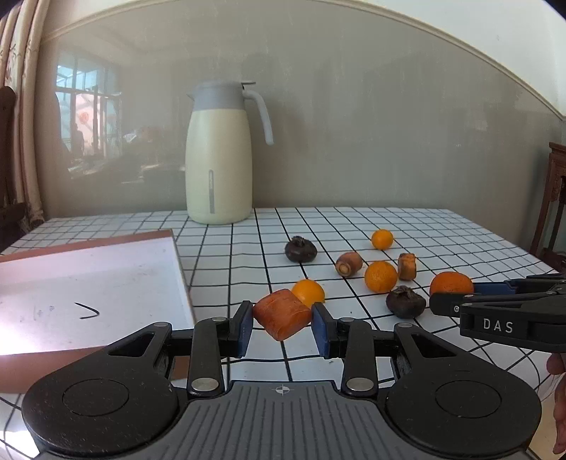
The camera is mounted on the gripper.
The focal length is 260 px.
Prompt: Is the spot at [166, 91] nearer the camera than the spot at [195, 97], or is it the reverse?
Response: The spot at [195, 97] is closer.

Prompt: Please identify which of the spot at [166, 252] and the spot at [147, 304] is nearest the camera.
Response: Looks like the spot at [147, 304].

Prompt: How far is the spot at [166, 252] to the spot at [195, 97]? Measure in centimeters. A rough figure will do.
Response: approx 30 centimeters

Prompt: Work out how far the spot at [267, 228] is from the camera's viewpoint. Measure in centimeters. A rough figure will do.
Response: Roughly 48 centimeters.

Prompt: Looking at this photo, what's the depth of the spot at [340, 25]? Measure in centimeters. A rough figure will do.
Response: The spot at [340, 25] sits about 47 centimeters away.

